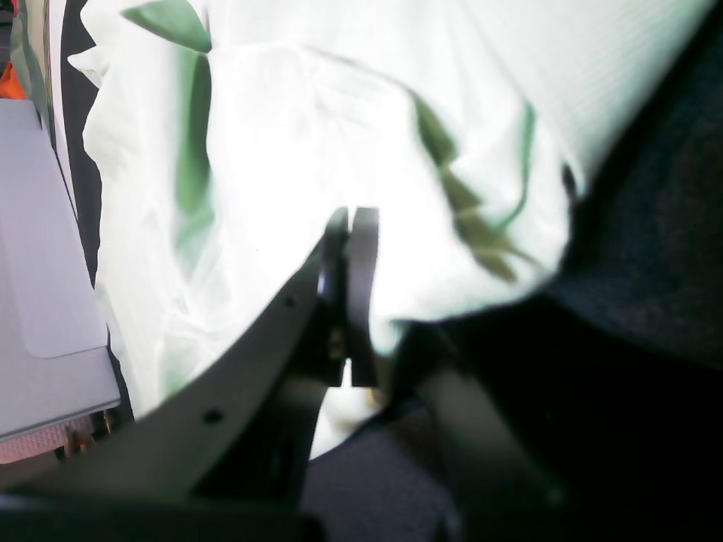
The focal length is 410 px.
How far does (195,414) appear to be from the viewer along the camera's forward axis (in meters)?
0.059

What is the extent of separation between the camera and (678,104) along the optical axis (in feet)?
0.248

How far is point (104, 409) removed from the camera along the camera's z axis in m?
0.656

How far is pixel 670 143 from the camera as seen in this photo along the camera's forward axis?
0.079 meters

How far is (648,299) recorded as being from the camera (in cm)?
8.7

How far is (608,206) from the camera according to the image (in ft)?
0.277

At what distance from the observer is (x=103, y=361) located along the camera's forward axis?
674 millimetres

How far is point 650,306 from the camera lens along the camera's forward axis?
0.286 ft
